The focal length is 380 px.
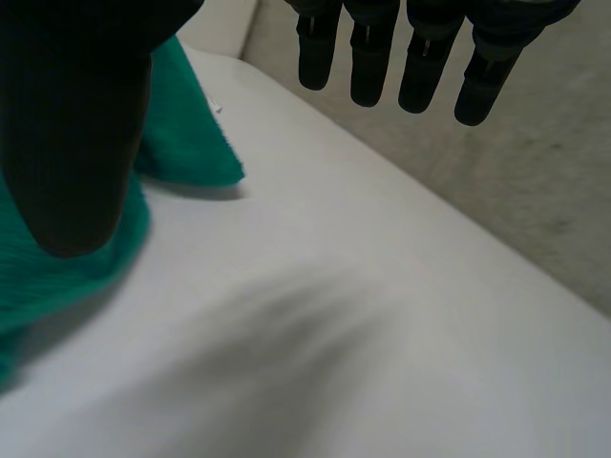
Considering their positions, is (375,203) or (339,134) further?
(339,134)

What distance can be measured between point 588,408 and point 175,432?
364mm

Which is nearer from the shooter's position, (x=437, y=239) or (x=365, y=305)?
(x=365, y=305)

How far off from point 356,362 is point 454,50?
0.58 meters

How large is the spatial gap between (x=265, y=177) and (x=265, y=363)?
25.4 cm

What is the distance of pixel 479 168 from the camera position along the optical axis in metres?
0.64

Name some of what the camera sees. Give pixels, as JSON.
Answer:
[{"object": "towel", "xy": [182, 143]}]

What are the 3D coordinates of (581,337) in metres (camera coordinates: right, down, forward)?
(0.346, 0.138, 0.460)

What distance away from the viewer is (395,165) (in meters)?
0.73

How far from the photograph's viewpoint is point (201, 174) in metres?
0.38

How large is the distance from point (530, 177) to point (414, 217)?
212mm

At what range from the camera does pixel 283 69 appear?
0.87m

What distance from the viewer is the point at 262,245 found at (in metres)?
0.33

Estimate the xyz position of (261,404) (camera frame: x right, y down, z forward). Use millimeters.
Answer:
(-24, 104, 218)

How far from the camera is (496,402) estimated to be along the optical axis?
0.965ft

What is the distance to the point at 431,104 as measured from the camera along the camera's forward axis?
67.1cm

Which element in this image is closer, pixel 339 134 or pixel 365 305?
pixel 365 305

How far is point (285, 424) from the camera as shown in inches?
8.30
